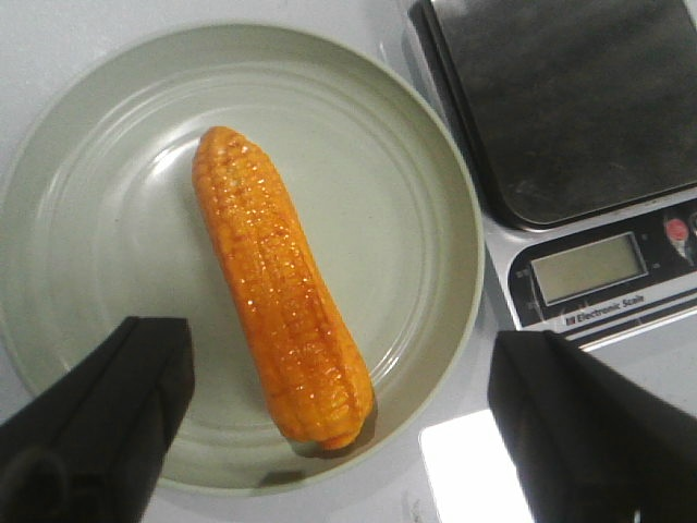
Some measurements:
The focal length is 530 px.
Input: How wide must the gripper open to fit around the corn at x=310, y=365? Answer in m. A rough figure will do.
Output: My estimate is 0.03 m.
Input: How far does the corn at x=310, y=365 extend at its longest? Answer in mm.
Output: Maybe 135 mm.
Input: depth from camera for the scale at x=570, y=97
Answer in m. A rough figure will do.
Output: Estimated at 0.25 m.
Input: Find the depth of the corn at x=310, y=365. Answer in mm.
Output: Estimated at 200 mm.
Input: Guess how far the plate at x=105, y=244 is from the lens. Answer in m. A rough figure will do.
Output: 0.23 m from the camera.
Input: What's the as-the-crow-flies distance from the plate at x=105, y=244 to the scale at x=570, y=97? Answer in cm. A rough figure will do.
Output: About 22 cm.
